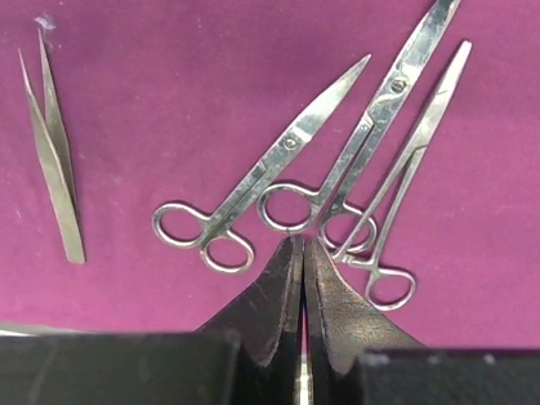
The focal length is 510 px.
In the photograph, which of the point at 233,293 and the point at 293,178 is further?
the point at 233,293

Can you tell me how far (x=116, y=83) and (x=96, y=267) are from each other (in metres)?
0.119

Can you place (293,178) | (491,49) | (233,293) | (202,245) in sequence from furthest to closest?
(233,293), (202,245), (293,178), (491,49)

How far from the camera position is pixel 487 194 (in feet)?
0.667

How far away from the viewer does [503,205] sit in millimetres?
205

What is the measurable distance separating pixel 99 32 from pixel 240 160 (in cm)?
7.3

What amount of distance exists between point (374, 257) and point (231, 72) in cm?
10.6

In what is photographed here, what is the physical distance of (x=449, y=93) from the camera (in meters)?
0.178

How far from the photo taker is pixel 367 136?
0.644 feet

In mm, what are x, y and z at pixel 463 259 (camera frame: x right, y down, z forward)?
(89, 26, 229)

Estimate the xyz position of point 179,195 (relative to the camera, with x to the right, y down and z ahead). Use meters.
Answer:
(-0.041, -0.003, 0.237)

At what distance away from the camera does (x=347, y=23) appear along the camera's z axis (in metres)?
0.169

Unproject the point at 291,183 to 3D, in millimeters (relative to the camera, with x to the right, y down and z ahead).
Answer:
(10, -8, 219)

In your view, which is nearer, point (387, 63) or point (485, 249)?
point (387, 63)

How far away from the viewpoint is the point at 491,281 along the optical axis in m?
0.234

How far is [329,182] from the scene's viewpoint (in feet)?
0.702

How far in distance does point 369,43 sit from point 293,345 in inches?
5.00

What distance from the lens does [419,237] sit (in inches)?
8.87

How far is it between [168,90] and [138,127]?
24 mm

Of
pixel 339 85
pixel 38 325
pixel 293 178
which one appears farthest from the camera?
pixel 38 325

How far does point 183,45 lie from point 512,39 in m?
0.115

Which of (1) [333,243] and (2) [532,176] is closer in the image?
(2) [532,176]

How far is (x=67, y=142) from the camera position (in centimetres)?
22.7
